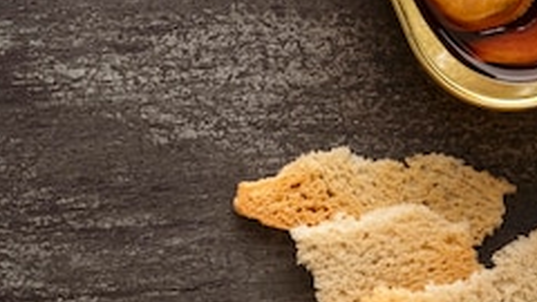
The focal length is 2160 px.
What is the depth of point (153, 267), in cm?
41.8
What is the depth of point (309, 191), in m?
0.417
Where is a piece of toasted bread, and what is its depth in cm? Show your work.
Location: (374, 191)
Endpoints: (238, 191), (513, 191)
Apparent size = 513 - 238 = 275 px
True size ~ 5.3 cm
Depth = focal length * true size / apparent size = 2160 * 5.3 / 275 = 41.6 cm
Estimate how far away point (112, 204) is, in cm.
41.8
